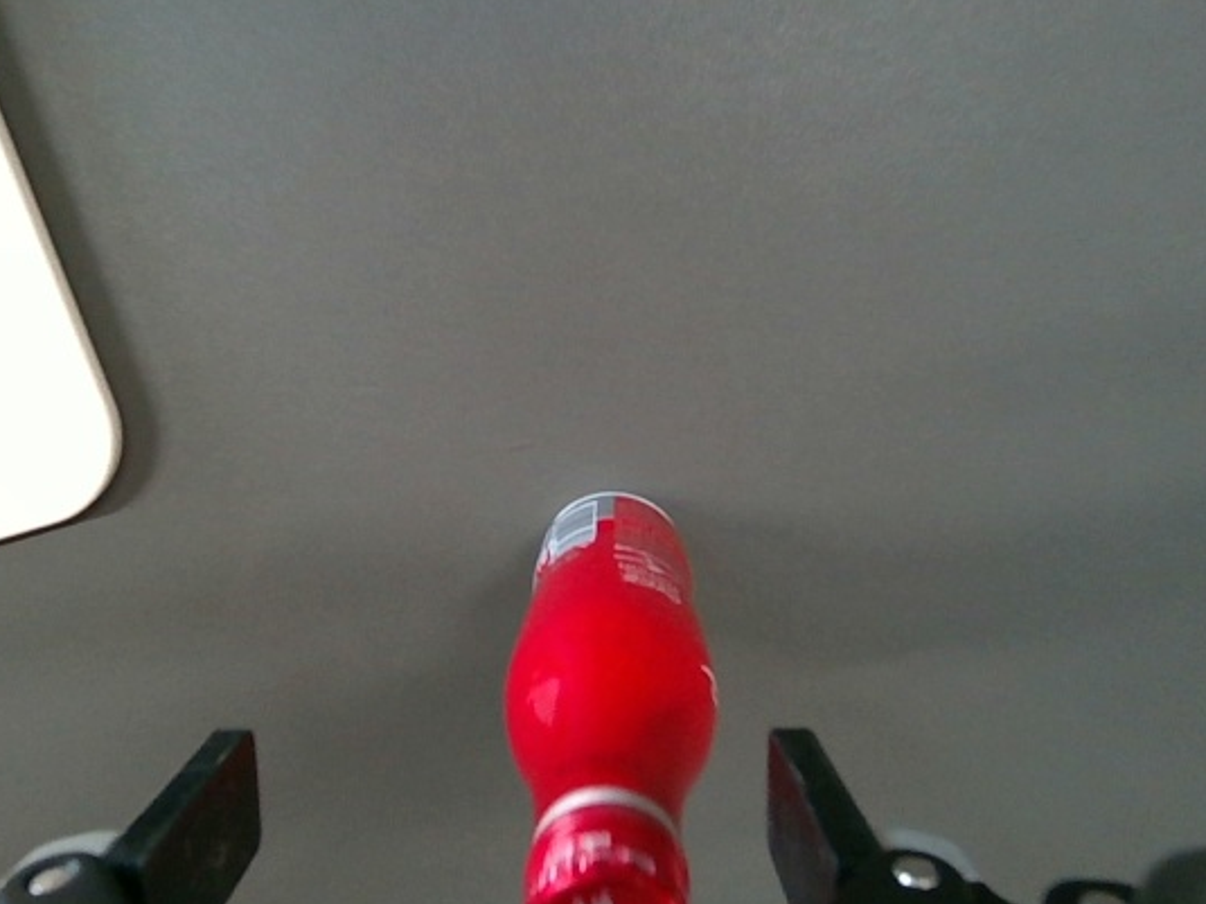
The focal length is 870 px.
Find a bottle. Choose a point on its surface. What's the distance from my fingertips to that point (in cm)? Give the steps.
Where the fingertips would meet: at (503, 746), depth ≈ 15.5 cm
Bottle: at (605, 742), depth ≈ 16.5 cm
Ahead = object depth - fingertip depth = 16.5 - 15.5 = 1.0 cm
Right of the fingertips ≈ 1.9 cm
Down from the fingertips ≈ 0.3 cm
Distance = √(ahead² + right² + down²) = √(1.0² + 1.9² + 0.3²) = 2.2 cm
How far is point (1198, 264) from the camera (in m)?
0.280
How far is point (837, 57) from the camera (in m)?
0.271
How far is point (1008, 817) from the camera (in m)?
0.318
